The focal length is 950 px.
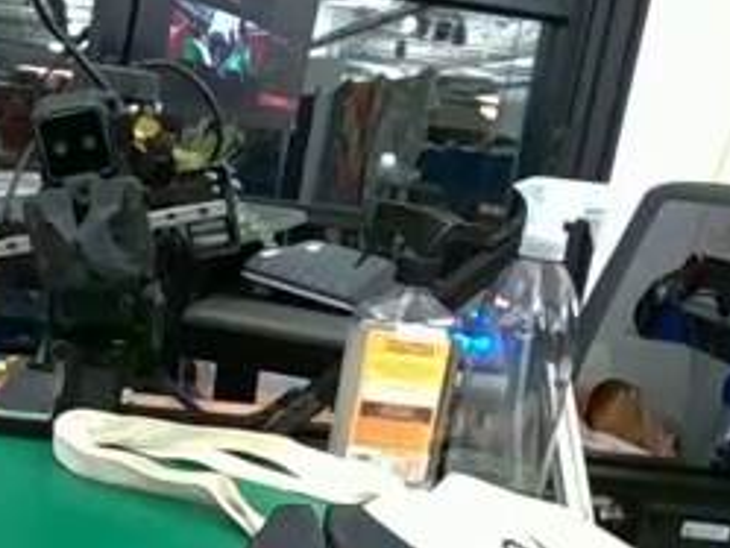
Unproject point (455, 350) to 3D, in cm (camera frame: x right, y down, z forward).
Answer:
(6.8, 6.1, 76.8)

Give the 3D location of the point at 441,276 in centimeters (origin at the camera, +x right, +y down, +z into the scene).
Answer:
(5.6, 0.4, 77.6)

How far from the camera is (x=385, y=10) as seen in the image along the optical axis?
3.701 metres

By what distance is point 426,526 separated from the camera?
0.658 metres

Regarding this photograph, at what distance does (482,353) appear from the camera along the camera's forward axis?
30.57 inches

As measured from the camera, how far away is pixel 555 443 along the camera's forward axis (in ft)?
2.527

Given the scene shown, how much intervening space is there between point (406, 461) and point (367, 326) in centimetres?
11.3

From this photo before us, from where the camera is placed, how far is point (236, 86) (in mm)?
1447

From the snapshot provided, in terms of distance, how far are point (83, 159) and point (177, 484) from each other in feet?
0.769

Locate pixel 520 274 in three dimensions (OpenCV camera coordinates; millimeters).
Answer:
(115, 2, 763)

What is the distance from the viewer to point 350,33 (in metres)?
3.684

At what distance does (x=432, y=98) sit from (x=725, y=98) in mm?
1001

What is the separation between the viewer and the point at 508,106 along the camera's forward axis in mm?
3795

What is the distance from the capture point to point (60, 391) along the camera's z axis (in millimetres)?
770

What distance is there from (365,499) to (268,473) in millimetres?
76

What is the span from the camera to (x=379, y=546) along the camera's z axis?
0.298ft

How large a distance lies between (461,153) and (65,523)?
10.825ft

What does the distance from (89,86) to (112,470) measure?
26.9 cm
